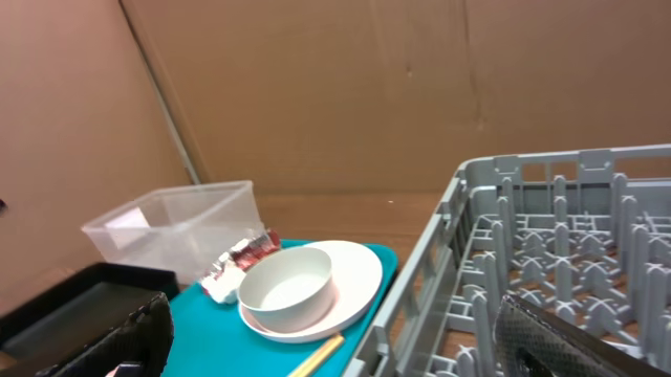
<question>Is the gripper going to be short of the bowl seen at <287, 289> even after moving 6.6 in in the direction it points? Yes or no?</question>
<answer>Yes</answer>
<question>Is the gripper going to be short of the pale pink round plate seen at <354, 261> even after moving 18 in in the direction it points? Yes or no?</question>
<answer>No</answer>
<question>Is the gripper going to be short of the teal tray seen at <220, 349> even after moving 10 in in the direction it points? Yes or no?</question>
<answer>No</answer>
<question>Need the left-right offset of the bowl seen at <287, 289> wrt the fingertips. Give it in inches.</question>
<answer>2.4 in to the left</answer>
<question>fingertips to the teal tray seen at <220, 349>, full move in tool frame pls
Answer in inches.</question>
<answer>5.2 in to the left, then 10.3 in down, then 8.1 in forward</answer>
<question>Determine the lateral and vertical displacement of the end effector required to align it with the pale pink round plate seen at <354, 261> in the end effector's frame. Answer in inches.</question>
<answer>1.1 in to the right, then 8.4 in down</answer>
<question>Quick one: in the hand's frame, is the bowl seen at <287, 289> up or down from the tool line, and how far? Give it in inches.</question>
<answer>9.4 in down</answer>
